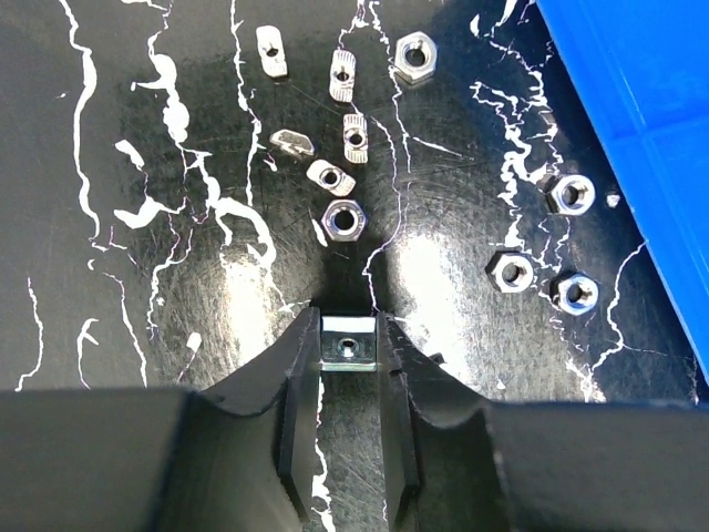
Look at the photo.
**Question:** Can I get the width of the silver nut @ (417, 54), in cm?
**Answer:** 1.4cm.

**Question:** Can I get the width of the small hex nut @ (511, 272), in cm?
**Answer:** 1.5cm.

**Question:** Which sits further from the lens, the silver nut @ (417, 54) or the bright blue rectangular plastic tray?
**Answer:** The silver nut.

